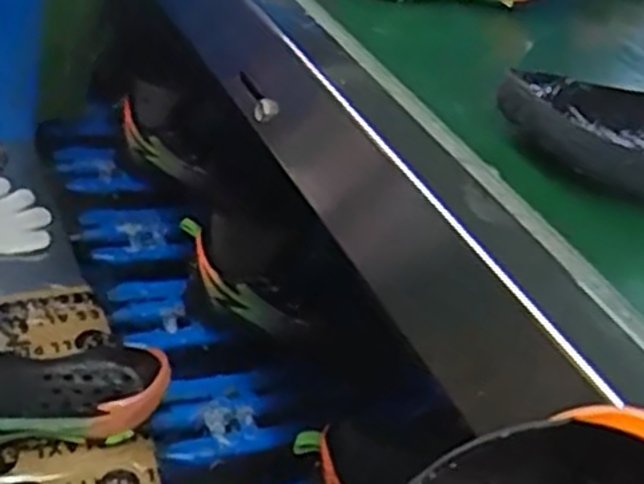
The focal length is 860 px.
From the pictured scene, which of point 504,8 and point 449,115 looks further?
point 504,8

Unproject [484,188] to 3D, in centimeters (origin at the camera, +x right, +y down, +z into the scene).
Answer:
(8.5, -2.9, 45.4)

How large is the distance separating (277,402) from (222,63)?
1.172ft

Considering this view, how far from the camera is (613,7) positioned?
0.78m

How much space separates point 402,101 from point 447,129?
0.04 m

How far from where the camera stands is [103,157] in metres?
1.11

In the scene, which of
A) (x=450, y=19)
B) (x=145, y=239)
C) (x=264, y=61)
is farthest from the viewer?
(x=145, y=239)

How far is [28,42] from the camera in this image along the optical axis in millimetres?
1009

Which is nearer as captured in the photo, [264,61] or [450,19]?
[264,61]

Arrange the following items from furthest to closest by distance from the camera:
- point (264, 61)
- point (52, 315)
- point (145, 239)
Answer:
point (145, 239)
point (52, 315)
point (264, 61)

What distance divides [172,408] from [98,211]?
0.31 m

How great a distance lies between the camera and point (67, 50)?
1.11 m

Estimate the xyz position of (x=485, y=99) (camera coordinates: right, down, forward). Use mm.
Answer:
(105, -92, 555)

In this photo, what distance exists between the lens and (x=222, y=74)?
2.103 ft

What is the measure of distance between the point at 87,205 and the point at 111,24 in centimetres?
22.8

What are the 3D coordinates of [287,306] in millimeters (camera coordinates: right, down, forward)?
(-35, 63, 875)

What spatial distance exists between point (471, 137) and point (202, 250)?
1.440ft

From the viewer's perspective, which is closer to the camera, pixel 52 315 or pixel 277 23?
pixel 277 23

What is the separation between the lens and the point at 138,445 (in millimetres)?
730

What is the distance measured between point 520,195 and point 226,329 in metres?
0.50

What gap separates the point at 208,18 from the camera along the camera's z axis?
64.8 centimetres

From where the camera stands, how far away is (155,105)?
1.04 metres

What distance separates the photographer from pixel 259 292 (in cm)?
87.6
